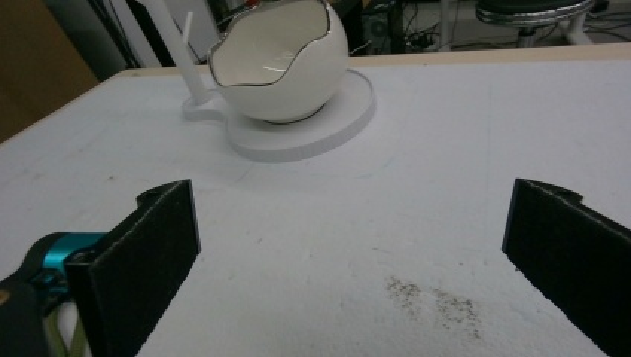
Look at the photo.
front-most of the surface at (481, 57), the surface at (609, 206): the surface at (609, 206)
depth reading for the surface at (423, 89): 35.1 cm
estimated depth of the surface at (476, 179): 24.0 cm
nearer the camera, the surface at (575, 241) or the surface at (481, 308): the surface at (575, 241)
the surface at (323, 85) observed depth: 29.4 cm
